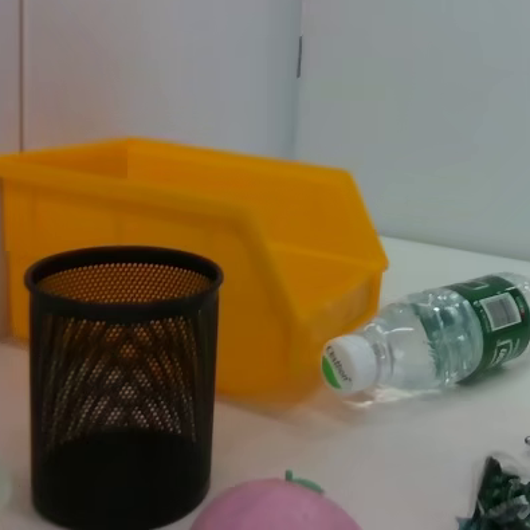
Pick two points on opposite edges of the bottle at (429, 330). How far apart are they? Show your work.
Actual size ≈ 6.1 cm
Opposite edges: (419, 291), (445, 388)
Apparent size = √((445 − 419)² + (388 − 291)²) = 100 px
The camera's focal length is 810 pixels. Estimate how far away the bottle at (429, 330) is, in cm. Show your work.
Distance from the camera = focal length × actual size ÷ apparent size = 810 × 6.1 ÷ 100 = 49.4 cm
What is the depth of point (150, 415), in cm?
34.0
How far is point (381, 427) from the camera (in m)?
0.457
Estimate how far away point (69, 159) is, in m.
0.547
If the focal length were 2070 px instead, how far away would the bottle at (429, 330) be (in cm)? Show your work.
Distance from the camera = focal length × actual size ÷ apparent size = 2070 × 6.1 ÷ 100 = 126.3 cm
